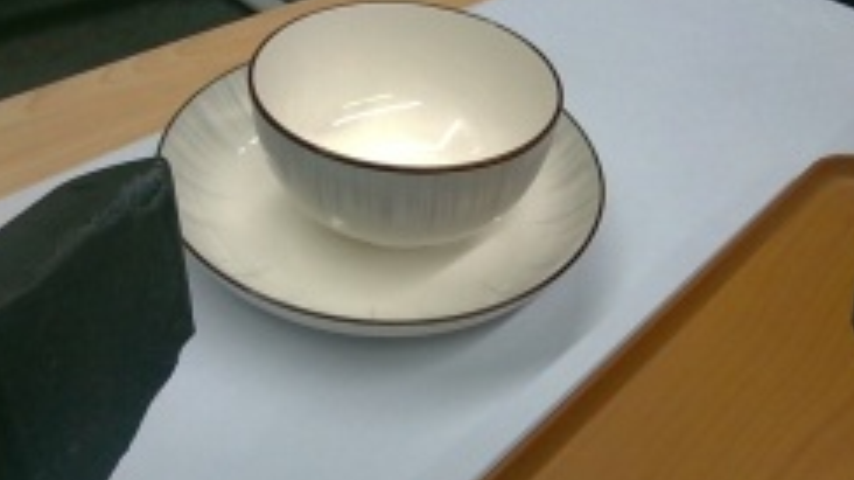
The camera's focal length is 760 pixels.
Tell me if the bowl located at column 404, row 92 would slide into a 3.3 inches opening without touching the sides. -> no
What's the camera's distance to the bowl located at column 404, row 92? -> 34.6 centimeters from the camera.
